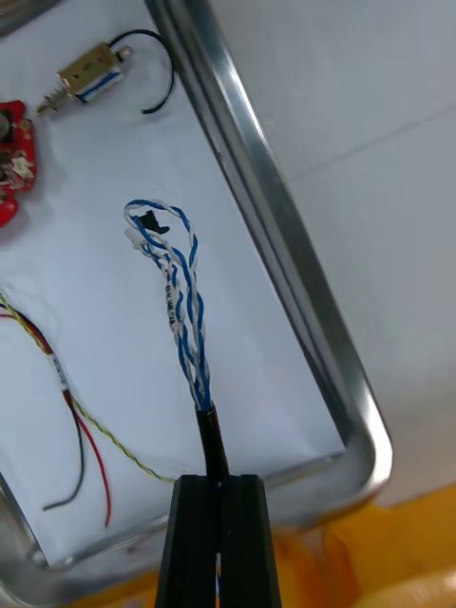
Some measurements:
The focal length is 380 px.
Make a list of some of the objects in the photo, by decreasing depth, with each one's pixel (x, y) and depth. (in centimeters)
1. white paper sheet: [67, 261]; 22.1 cm
2. metal tray: [313, 493]; 21.8 cm
3. orange plastic bag: [300, 579]; 21.5 cm
4. orange plastic bag: [408, 548]; 20.4 cm

